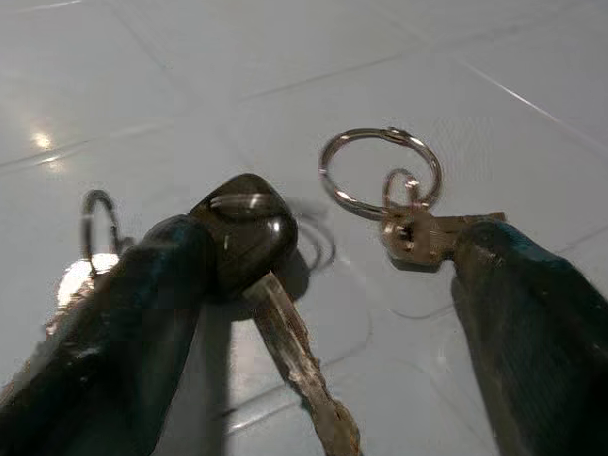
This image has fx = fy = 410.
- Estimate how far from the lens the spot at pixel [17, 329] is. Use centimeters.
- 9.8 centimeters
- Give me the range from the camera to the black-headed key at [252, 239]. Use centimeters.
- 10.2 centimeters
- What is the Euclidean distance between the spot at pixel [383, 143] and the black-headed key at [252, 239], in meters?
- 0.067 meters
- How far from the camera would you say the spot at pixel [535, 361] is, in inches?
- 2.6 inches
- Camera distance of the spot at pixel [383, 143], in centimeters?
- 14.4 centimeters
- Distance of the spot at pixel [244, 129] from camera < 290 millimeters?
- Yes
